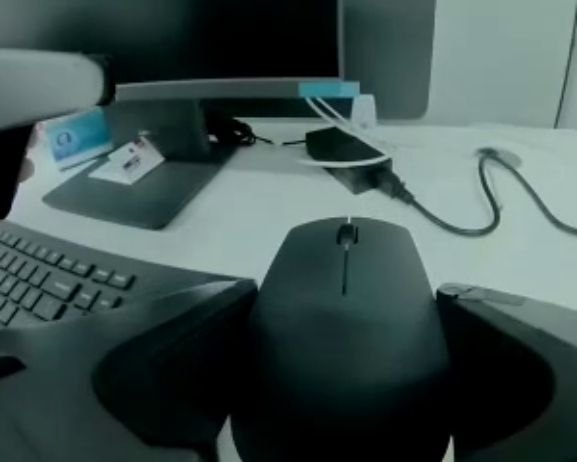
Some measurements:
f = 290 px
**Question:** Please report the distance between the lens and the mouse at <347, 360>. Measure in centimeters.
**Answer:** approx. 8.6 cm

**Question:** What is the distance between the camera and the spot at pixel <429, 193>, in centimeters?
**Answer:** approx. 27.9 cm

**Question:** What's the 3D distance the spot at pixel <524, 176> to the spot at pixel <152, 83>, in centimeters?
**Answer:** approx. 41.6 cm

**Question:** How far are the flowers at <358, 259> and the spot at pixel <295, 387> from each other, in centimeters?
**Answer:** no flowers in this image

